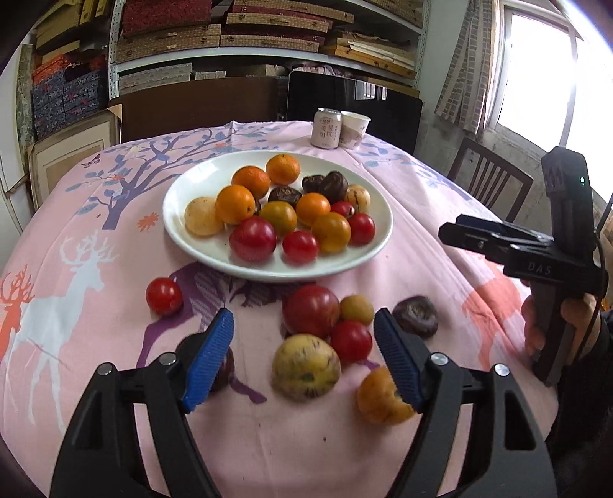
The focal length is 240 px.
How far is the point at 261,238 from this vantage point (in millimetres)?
185

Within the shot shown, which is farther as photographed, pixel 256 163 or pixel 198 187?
pixel 256 163

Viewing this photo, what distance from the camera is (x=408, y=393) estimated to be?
66 mm

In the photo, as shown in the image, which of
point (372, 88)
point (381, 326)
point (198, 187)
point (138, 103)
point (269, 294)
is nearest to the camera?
point (381, 326)

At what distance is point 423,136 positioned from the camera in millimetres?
1415

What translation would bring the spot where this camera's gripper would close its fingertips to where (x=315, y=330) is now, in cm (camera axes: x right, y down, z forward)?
(0.8, 1.6, 1.6)

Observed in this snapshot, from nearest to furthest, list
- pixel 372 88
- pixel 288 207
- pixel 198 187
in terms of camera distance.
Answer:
1. pixel 288 207
2. pixel 198 187
3. pixel 372 88

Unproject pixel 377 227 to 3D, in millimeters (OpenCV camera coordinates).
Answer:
(81, -27, 245)

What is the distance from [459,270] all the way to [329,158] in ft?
1.105

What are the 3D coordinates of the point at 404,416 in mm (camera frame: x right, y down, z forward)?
(60, 97, 104)

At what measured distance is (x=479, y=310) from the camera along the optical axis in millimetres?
194

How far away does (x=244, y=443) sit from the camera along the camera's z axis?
0.103 meters

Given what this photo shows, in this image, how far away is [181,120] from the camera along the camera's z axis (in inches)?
36.20

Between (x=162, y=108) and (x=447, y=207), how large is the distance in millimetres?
1226

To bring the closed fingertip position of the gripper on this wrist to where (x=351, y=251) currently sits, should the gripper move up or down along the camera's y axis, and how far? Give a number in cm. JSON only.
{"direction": "up", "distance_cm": 3.5}

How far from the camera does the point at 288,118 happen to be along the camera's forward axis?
1.077m

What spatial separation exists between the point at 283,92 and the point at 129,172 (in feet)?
3.329

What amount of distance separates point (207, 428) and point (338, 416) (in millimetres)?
84

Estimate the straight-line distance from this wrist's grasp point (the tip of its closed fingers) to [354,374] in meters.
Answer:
0.065

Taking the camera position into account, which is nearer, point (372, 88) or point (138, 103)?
point (138, 103)

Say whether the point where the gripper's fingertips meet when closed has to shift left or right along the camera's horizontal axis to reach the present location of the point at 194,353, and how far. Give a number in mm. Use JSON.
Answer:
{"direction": "left", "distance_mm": 41}

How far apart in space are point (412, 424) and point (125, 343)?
21.8cm

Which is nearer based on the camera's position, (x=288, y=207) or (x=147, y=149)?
(x=288, y=207)

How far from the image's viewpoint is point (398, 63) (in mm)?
1083

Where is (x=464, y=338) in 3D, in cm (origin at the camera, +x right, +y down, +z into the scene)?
(14.8, 7.9, 17.0)

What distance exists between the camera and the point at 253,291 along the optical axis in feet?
0.627

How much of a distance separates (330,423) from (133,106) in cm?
133.7
